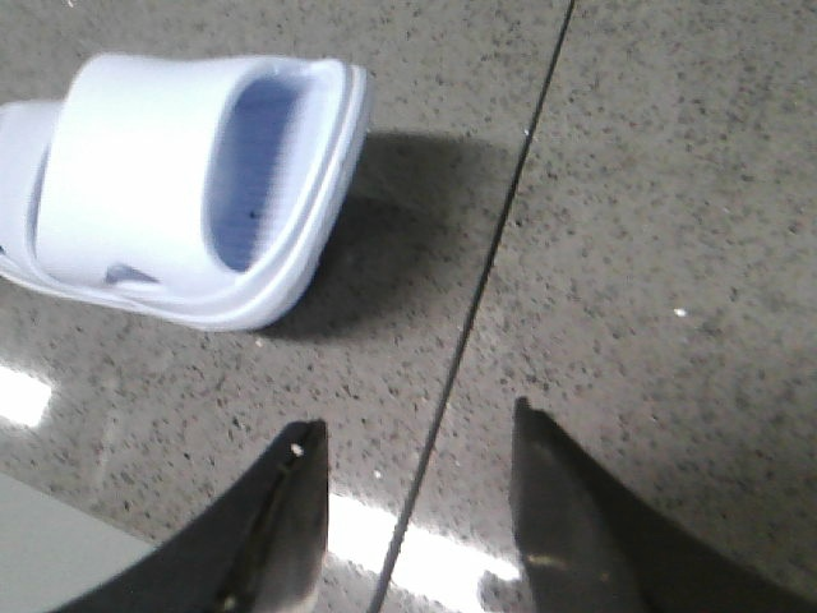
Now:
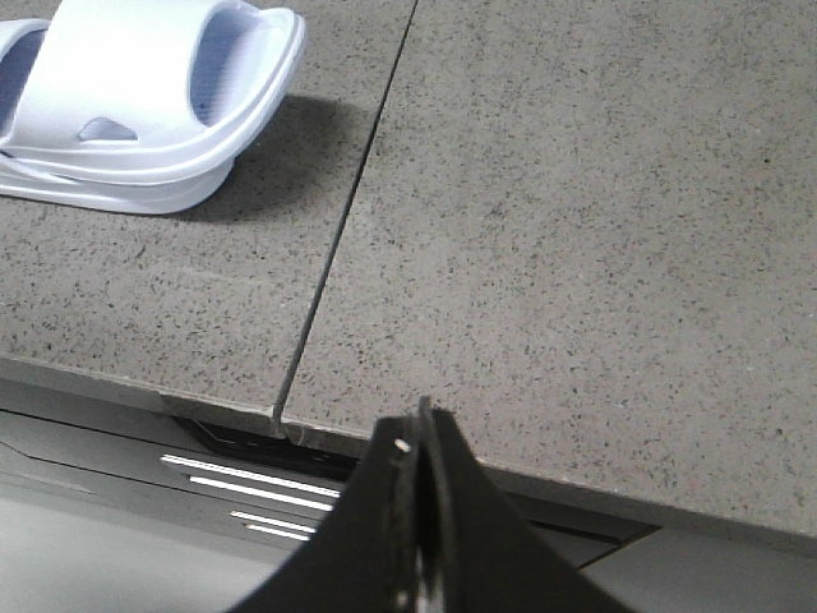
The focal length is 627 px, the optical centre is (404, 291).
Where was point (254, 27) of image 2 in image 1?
[309, 87]
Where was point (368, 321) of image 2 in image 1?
[491, 515]
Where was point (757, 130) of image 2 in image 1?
out of view
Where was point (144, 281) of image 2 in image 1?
[222, 424]
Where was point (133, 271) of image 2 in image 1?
[211, 408]
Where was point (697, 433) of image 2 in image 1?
out of view
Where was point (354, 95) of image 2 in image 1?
[489, 123]
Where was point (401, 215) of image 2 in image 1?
[549, 331]
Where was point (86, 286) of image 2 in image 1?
[164, 427]
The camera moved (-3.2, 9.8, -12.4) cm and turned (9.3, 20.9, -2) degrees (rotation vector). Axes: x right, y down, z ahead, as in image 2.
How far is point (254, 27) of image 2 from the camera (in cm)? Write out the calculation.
Same point in image 1: (309, 87)
Lens distortion: small
Without the rotation = (309, 87) rotated by (-9.3, -20.9, 2) degrees = (65, 169)
Parallax in x = 65 - 254 = -189 px
Pixels from centre = 65 - 404 = -339 px
Depth = (focal length * move right - pixels from centre * move ahead) / parallax = (627 * (-3.2) - (-339) * (-12.4)) / (-189) = (-2006.4 - 4203.6) / (-189) = -6210 / (-189) = 32.9 cm
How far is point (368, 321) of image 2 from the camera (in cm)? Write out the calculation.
Same point in image 1: (491, 515)
Lens distortion: small
Without the rotation = (491, 515) rotated by (-9.3, -20.9, 2) degrees = (246, 644)
Parallax in y = 644 - 321 = 323 px
Pixels from centre = 644 - 291 = 353 px
Depth = (focal length * move down - pixels from centre * move ahead) / parallax = (627 * 9.8 - 353 * (-12.4)) / 323 = (6144.6 - (-4377.2)) / 323 = 10521.8 / 323 = 32.6 cm
